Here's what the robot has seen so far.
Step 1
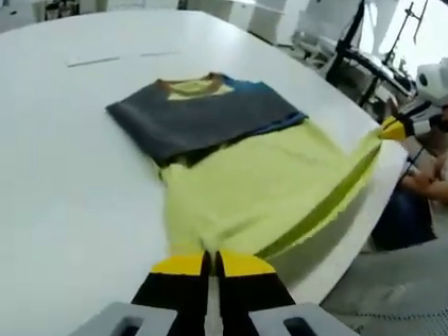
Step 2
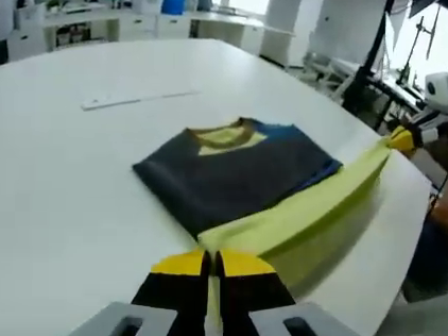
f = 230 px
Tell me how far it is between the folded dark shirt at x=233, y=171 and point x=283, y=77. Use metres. 0.595
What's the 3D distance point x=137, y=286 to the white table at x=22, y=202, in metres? 0.195
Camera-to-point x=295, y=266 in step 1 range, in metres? 0.217
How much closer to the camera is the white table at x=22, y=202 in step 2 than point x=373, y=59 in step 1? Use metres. 0.427
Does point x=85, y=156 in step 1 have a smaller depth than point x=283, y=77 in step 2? yep
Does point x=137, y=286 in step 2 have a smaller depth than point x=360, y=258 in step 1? yep
